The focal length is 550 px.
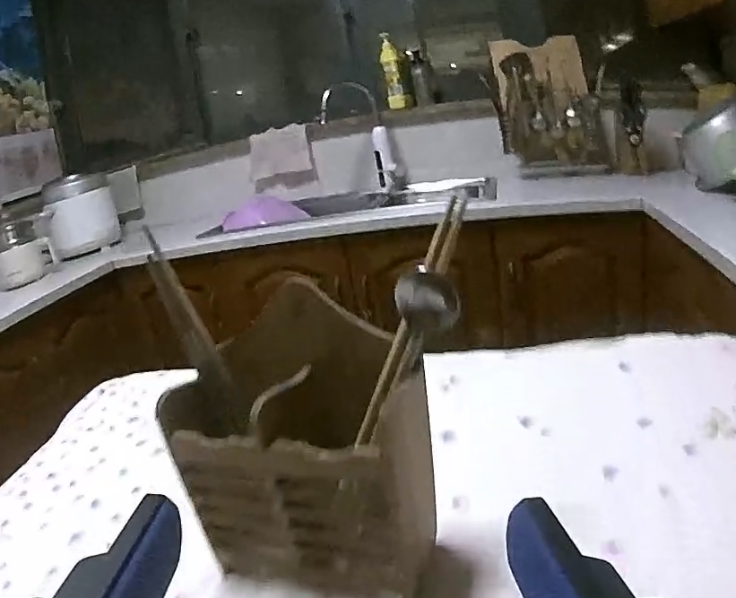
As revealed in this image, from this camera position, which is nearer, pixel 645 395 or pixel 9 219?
pixel 645 395

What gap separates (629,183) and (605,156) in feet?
0.73

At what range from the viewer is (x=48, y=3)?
78.72 inches

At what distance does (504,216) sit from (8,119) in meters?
1.97

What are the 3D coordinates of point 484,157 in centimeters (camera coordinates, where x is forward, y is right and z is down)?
(171.4, 37.4, -45.8)

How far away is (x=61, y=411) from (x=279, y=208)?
861mm

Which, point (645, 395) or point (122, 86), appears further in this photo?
point (122, 86)

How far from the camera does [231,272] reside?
1.44 meters

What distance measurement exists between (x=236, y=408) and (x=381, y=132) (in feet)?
4.69

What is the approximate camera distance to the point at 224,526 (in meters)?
0.33

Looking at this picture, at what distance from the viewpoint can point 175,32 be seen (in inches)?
78.58

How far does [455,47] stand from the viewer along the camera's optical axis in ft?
5.83

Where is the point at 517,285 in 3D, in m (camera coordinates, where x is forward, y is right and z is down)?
(1.281, 0.355, -0.036)

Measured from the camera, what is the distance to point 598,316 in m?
1.26

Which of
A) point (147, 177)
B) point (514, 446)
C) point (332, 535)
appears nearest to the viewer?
point (332, 535)

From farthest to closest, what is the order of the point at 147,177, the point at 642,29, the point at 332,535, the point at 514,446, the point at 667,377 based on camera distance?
the point at 147,177 → the point at 642,29 → the point at 667,377 → the point at 514,446 → the point at 332,535

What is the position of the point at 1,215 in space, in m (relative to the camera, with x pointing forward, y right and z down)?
(1.657, -1.304, -0.335)

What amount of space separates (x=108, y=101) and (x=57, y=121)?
0.912 feet

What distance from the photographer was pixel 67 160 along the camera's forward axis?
220.8cm

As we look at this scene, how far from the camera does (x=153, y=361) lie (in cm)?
159.4

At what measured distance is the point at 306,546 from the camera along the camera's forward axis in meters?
0.30

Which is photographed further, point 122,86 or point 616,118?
point 122,86

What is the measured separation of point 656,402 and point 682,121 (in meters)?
1.45
